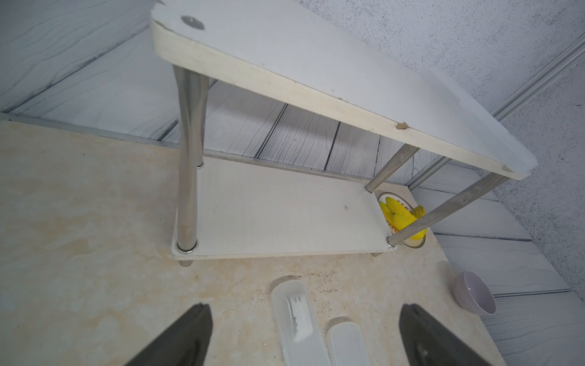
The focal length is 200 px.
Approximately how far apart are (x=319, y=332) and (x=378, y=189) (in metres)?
0.508

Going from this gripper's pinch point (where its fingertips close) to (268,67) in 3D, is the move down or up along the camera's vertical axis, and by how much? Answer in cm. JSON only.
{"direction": "up", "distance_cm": 12.4}

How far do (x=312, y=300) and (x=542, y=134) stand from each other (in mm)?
749

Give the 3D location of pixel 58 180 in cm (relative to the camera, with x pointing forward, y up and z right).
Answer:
(33.9, 2.2, -40.0)

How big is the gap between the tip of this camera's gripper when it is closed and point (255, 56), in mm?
138

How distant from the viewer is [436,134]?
21.6 centimetres

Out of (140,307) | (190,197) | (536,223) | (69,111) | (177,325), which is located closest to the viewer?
(177,325)

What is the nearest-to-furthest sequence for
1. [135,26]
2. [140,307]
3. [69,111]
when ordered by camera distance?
[140,307]
[135,26]
[69,111]

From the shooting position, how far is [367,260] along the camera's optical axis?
54.4cm

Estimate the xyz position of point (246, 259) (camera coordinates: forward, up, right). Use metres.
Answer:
(0.406, -0.122, -0.105)

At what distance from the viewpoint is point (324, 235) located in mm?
440

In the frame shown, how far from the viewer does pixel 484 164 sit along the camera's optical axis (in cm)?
26.3

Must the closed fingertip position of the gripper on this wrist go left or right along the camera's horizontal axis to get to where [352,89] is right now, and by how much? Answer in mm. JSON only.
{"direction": "right", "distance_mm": 45}

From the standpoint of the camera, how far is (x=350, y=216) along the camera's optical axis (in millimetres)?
506

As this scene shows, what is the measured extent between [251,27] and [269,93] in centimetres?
5.4

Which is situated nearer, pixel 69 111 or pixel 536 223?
pixel 69 111

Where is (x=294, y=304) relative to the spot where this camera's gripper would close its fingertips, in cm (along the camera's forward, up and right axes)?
(28.9, -14.3, -1.0)

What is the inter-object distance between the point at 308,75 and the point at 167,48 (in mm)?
87

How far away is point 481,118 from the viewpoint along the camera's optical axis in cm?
30.1

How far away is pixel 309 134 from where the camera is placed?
56.5 centimetres

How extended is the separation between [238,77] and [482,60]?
66.1 cm

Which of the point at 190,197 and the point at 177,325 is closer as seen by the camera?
the point at 177,325

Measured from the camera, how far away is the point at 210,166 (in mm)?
405

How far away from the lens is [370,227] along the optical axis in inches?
20.37

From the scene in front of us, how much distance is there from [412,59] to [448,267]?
1.988ft

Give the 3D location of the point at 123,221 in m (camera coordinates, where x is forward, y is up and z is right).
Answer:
(0.348, -0.044, -0.300)

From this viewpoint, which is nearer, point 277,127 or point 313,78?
point 313,78
